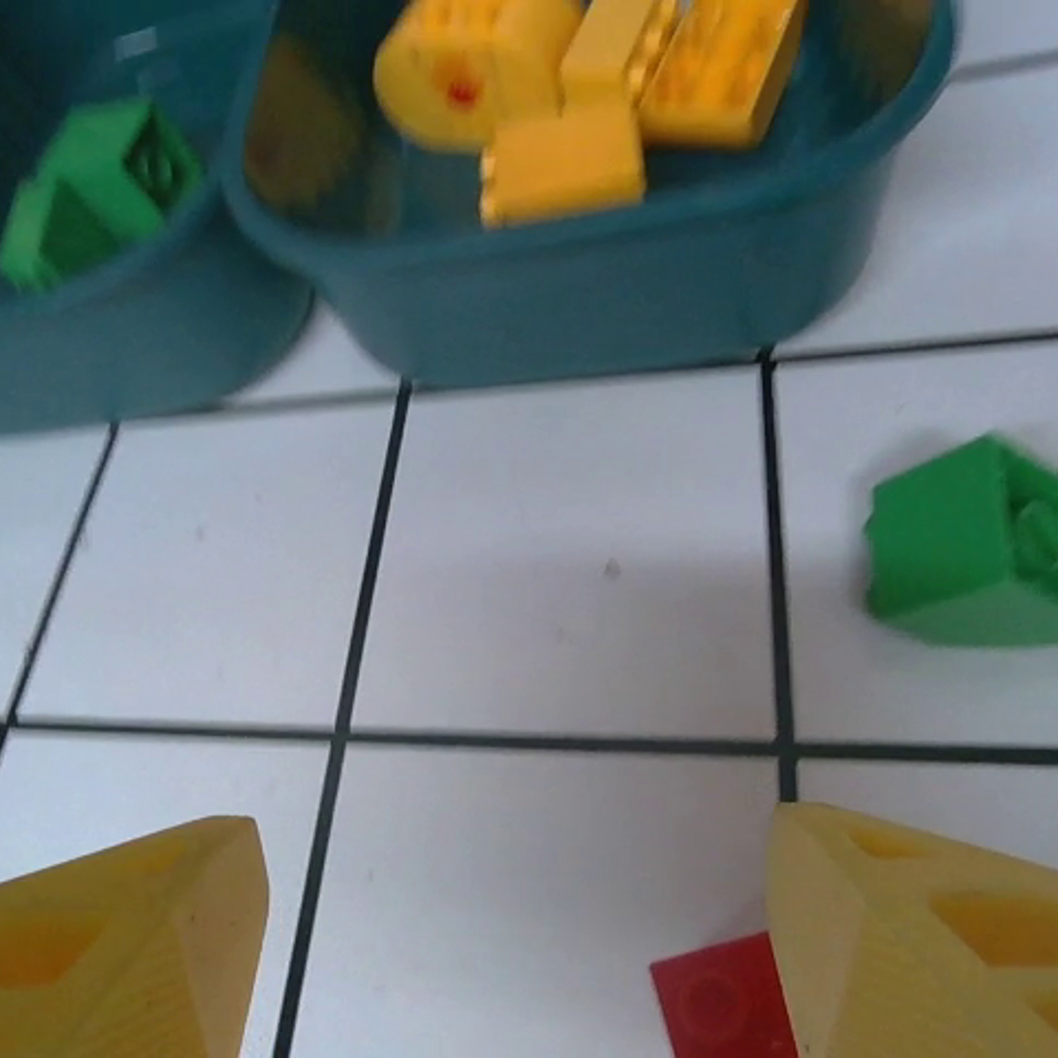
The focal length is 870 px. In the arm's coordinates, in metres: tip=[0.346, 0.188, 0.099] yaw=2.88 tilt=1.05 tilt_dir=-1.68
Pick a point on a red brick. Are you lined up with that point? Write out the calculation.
Red brick: at (724, 1003)
Spot straight below the gripper: (635, 958)
Gap right in the image: about 0.017 m
Gap up in the image: about -0.011 m
Image right, in the arm's axes = (cos(yaw), sin(yaw)) = (cos(2.88), sin(2.88)) = (-0.966, 0.259)
Image up, in the arm's axes = (-sin(yaw), cos(yaw)) = (-0.259, -0.966)
Move = gap right * image right + gap up * image up = 0.017 * (-0.966, 0.259) + (-0.011) * (-0.259, -0.966) = (-0.014, 0.015) m
Target = tip + move = (0.346, 0.188) + (-0.014, 0.015) = (0.332, 0.203) m
Length of the move = sqrt((-0.014)^2 + 0.015^2) = 0.021 m
Lined up (within 0.02 m)? 0.021 >= 0.02, so no
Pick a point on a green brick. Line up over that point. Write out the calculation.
Green brick: at (988, 549)
Spot straight below the gripper: (635, 958)
Gap right in the image: about 0.074 m
Gap up in the image: about 0.059 m
Image right, in the arm's axes = (cos(yaw), sin(yaw)) = (cos(2.88), sin(2.88)) = (-0.966, 0.259)
Image up, in the arm's axes = (-sin(yaw), cos(yaw)) = (-0.259, -0.966)
Move = gap right * image right + gap up * image up = 0.074 * (-0.966, 0.259) + 0.059 * (-0.259, -0.966) = (-0.087, -0.038) m
Target = tip + move = (0.346, 0.188) + (-0.087, -0.038) = (0.259, 0.150) m
Length of the move = sqrt((-0.087)^2 + (-0.038)^2) = 0.095 m
Lined up before moving (within 0.02 m)? 0.095 >= 0.02, so no
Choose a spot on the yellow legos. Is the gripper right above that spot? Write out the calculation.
Yellow legos: at (549, 95)
Spot straight below the gripper: (635, 958)
Gap right in the image: about 0.004 m
Gap up in the image: about 0.226 m
Image right, in the arm's axes = (cos(yaw), sin(yaw)) = (cos(2.88), sin(2.88)) = (-0.966, 0.259)
Image up, in the arm's axes = (-sin(yaw), cos(yaw)) = (-0.259, -0.966)
Move = gap right * image right + gap up * image up = 0.004 * (-0.966, 0.259) + 0.226 * (-0.259, -0.966) = (-0.062, -0.217) m
Target = tip + move = (0.346, 0.188) + (-0.062, -0.217) = (0.284, -0.029) m
Length of the move = sqrt((-0.062)^2 + (-0.217)^2) = 0.226 m
Lined up (within 0.02 m)? 0.226 >= 0.02, so no
